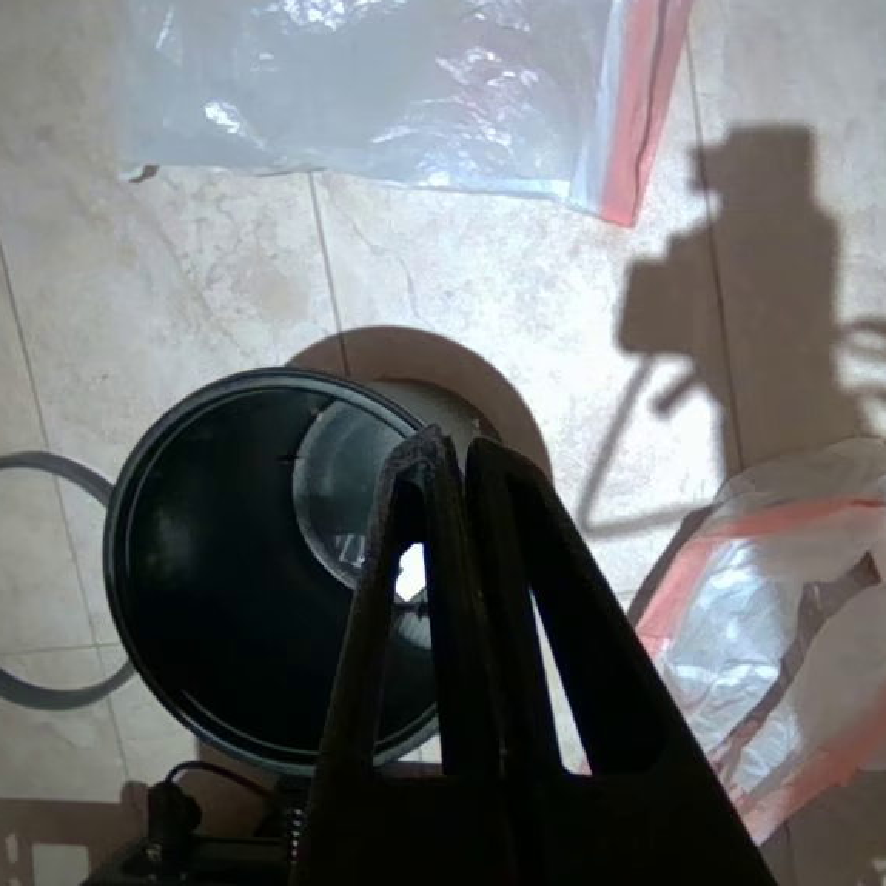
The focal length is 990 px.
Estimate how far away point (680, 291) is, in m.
0.774
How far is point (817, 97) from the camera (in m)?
0.718
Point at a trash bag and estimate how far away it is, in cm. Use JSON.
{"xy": [409, 67], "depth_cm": 72.8}
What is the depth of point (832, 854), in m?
0.839
